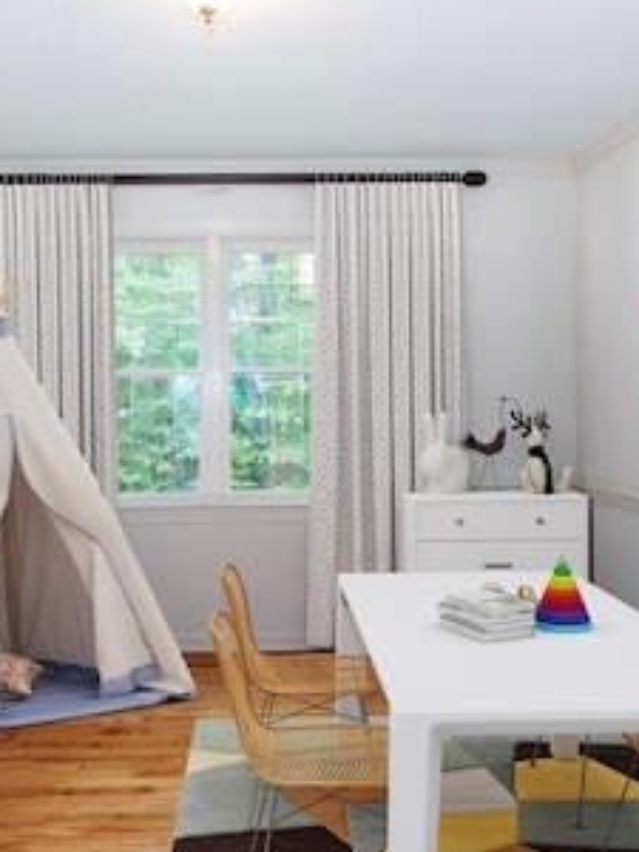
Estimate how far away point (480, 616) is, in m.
2.622
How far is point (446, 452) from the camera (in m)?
4.781
